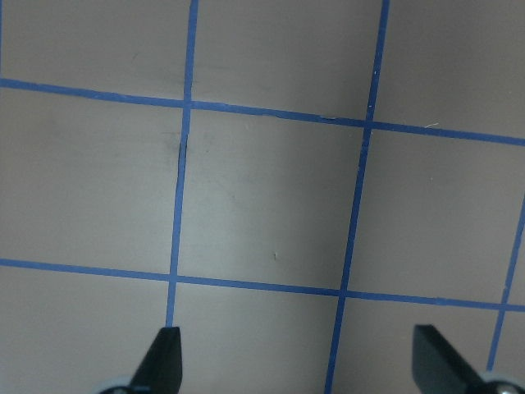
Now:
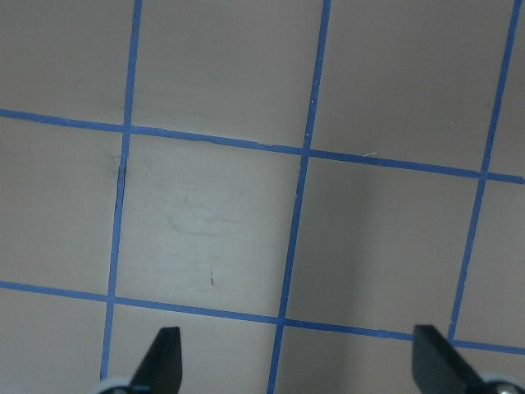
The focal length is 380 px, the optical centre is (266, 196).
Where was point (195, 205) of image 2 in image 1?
[258, 181]
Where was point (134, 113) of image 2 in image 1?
[194, 88]
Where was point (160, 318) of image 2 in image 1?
[222, 295]
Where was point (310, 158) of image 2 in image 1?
[373, 131]
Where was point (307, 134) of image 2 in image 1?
[369, 106]
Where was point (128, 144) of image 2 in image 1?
[189, 120]
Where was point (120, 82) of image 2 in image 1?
[179, 55]
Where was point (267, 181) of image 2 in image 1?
[329, 155]
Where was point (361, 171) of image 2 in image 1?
[422, 143]
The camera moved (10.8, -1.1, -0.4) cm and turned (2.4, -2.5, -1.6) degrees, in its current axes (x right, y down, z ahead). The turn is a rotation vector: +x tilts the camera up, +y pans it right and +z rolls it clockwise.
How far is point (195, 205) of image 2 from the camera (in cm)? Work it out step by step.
Same point in image 1: (258, 181)
Lens distortion: small
Without the rotation = (258, 181) rotated by (-2.4, 2.5, 1.6) degrees = (275, 197)
Disparity in x = 275 - 195 = 80 px
Pixels from centre = 275 - 266 = 9 px
Depth = (focal length * move right - pixels from centre * move ahead) / disparity = (380 * 10.8 - 9 * (-0.4)) / 80 = (4104 - (-3.6)) / 80 = 4107.6 / 80 = 51.3 cm
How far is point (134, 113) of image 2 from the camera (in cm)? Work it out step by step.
Same point in image 1: (194, 88)
Lens distortion: small
Without the rotation = (194, 88) rotated by (-2.4, 2.5, 1.6) degrees = (214, 104)
Disparity in x = 214 - 134 = 80 px
Pixels from centre = 214 - 266 = -52 px
Depth = (focal length * move right - pixels from centre * move ahead) / disparity = (380 * 10.8 - (-52) * (-0.4)) / 80 = (4104 - 20.8) / 80 = 4083.2 / 80 = 51.0 cm
